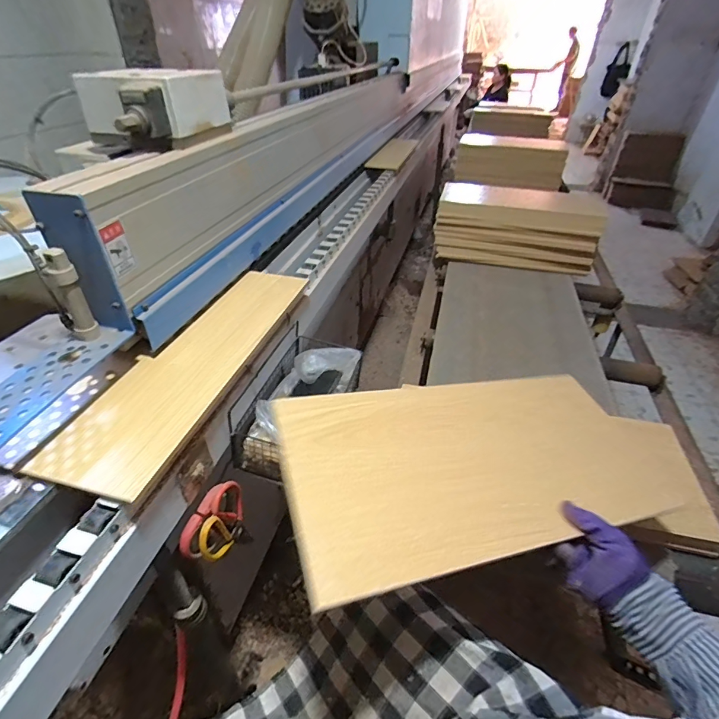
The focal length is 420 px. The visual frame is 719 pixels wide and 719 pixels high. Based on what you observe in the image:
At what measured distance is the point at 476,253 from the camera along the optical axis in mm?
1453

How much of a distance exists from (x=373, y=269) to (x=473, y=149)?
107.6 cm

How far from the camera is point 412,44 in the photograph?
6.298ft

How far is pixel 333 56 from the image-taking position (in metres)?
1.461

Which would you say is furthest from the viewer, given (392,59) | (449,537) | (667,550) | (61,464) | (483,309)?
(392,59)

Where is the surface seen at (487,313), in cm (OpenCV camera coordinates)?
(35.7, -12.8, 115.6)

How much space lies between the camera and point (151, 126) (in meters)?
0.572

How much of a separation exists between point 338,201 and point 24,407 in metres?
1.053

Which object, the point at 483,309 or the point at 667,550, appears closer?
the point at 667,550

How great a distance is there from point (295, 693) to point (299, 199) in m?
0.936

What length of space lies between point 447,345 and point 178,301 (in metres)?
0.635

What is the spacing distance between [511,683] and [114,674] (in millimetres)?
1073

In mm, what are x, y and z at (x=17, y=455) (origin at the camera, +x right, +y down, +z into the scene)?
(-372, 105, 453)

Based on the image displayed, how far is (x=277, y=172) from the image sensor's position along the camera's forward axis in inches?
34.17

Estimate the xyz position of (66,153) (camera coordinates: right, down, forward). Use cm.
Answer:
(-48.0, -33.8, 68.1)

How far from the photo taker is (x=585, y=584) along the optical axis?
0.455m

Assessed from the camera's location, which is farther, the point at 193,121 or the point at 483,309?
the point at 483,309

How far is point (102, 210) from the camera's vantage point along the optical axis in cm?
50.1

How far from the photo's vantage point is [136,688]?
41.23 inches

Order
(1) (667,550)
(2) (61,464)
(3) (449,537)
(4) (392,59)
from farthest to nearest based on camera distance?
(4) (392,59)
(1) (667,550)
(2) (61,464)
(3) (449,537)

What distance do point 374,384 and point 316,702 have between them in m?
1.534

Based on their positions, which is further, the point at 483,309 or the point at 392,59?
the point at 392,59

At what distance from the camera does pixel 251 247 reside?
80.8cm
